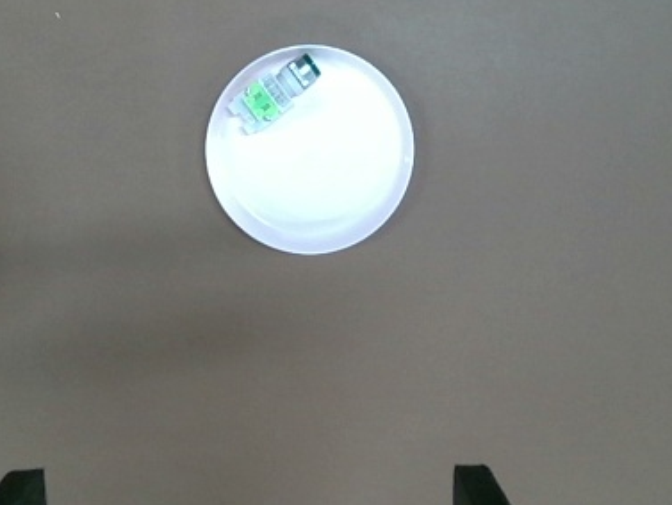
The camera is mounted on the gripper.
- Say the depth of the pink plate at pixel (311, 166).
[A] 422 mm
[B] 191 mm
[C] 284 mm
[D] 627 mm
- D
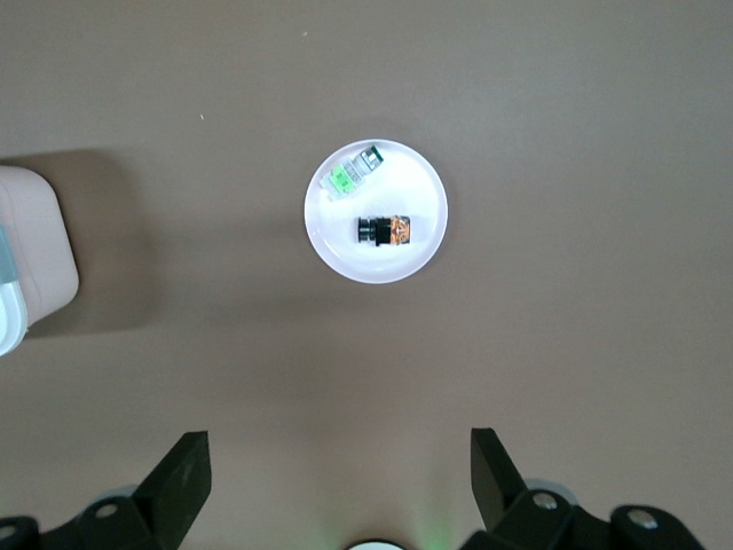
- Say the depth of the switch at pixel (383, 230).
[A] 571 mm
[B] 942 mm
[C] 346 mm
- A
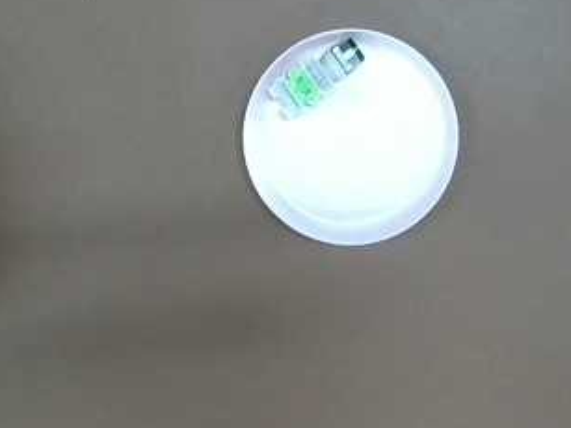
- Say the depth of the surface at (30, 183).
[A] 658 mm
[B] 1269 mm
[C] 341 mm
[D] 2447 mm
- A
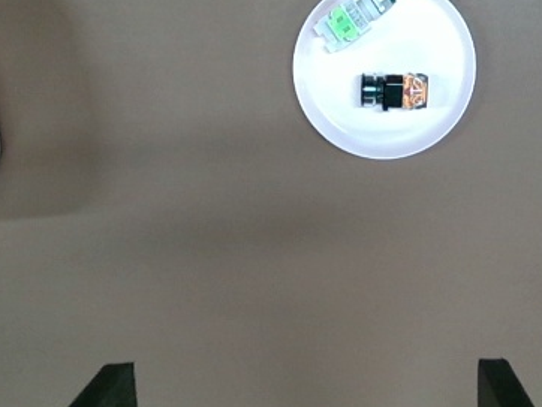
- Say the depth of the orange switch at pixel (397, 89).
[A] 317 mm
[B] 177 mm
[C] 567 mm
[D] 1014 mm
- C
